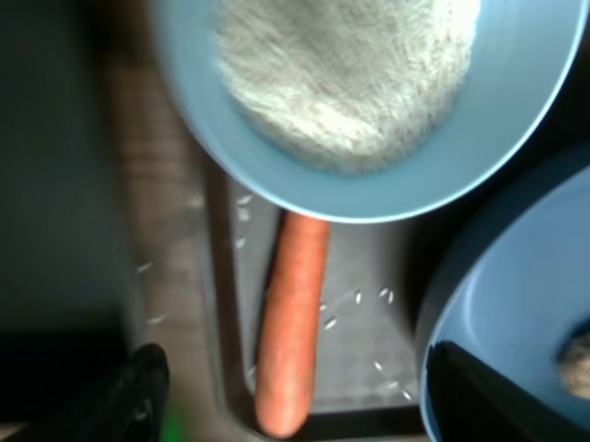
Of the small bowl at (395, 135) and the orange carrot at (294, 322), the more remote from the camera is the orange carrot.
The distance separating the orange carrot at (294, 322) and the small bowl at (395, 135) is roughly 9.8 cm.
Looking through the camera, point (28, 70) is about 14.8 cm away.
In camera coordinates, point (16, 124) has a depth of 15.5 cm.
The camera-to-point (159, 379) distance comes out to 9.1 cm.
